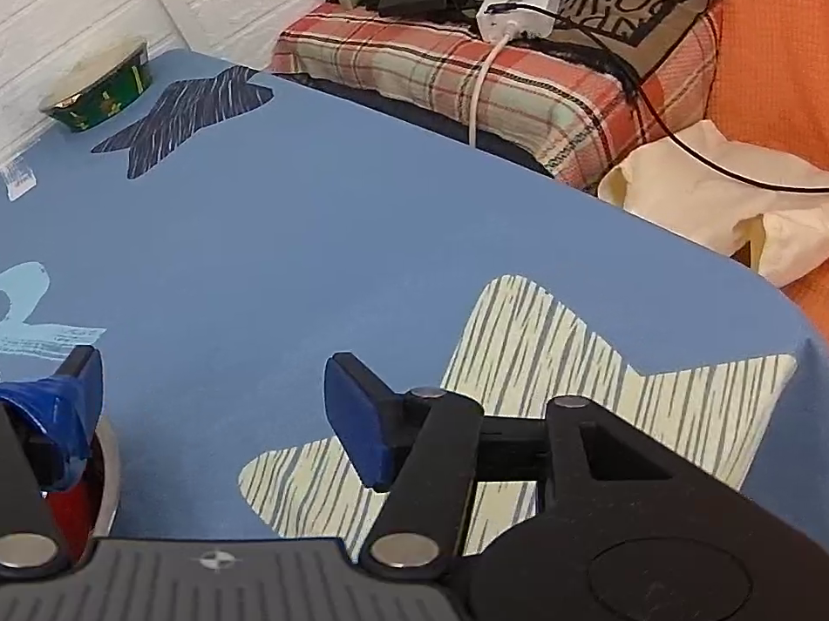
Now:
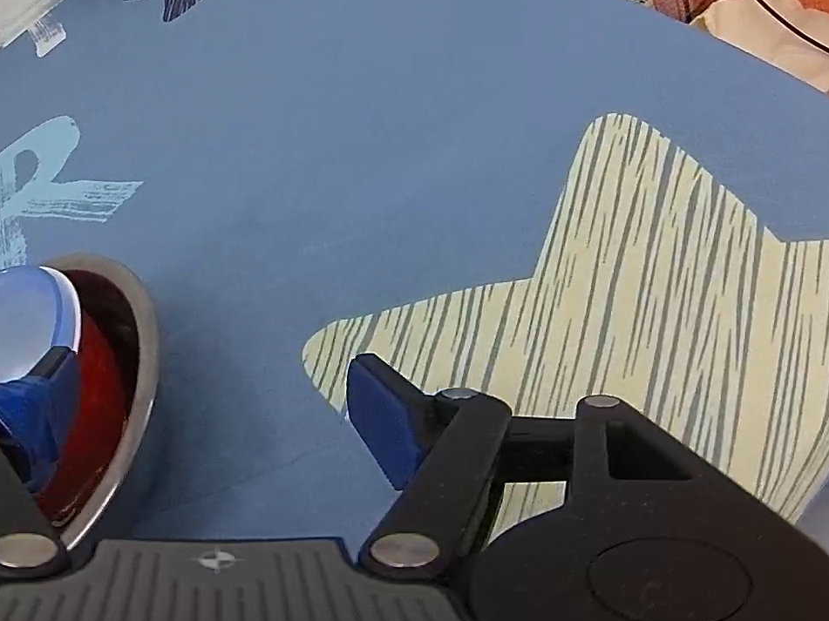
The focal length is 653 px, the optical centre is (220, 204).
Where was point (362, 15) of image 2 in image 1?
[303, 185]
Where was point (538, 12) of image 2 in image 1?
[453, 185]
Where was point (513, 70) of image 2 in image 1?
[427, 239]
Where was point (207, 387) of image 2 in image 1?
[161, 504]
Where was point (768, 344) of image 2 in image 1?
hidden
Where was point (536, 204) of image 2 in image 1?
[436, 355]
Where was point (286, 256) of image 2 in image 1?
[228, 398]
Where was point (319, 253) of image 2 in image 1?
[256, 396]
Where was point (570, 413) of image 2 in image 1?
hidden
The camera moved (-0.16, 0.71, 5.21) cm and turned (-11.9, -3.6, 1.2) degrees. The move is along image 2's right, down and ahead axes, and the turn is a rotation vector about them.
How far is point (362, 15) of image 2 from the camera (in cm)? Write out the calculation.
In image 1: (303, 185)
Lens distortion: too large to triangulate
Estimated depth: about 35.6 cm
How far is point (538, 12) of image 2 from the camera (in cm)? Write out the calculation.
In image 1: (453, 185)
Lens distortion: too large to triangulate
Estimated depth: about 27.2 cm
